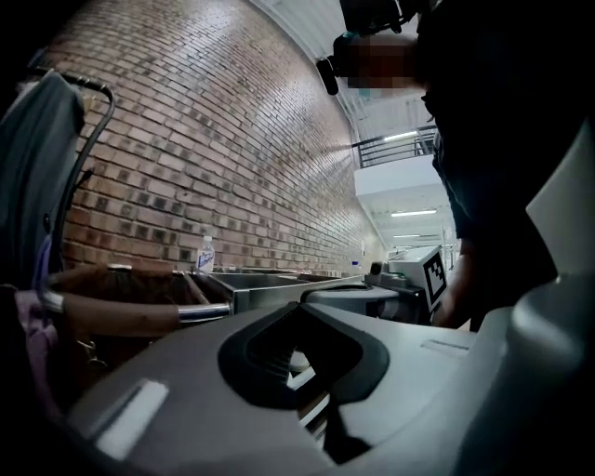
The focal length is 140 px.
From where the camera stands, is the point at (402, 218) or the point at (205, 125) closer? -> The point at (205, 125)
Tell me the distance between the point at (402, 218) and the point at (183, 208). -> Roughly 465.9 centimetres
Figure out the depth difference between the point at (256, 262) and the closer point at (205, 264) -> Roughly 29.8 centimetres
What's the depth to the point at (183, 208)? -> Roughly 48.7 centimetres
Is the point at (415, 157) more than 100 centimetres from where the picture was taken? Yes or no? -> Yes
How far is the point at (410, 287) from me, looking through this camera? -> Roughly 13.4 centimetres
